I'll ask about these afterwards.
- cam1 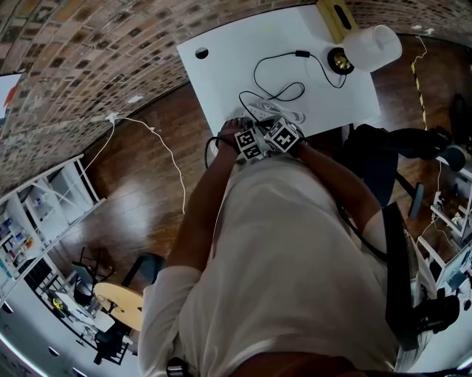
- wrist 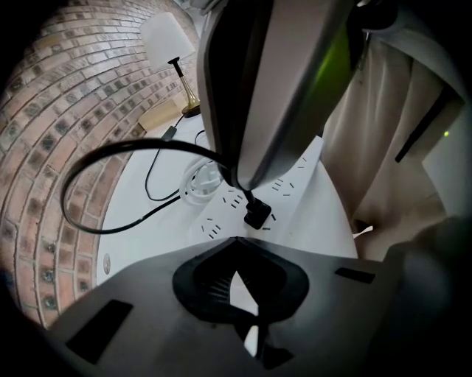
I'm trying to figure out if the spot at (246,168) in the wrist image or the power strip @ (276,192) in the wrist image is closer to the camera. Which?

spot at (246,168) in the wrist image

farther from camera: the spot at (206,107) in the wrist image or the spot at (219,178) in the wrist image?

spot at (219,178) in the wrist image

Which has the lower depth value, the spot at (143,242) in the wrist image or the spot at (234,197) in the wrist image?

spot at (234,197) in the wrist image

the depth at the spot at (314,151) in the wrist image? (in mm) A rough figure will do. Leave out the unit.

131

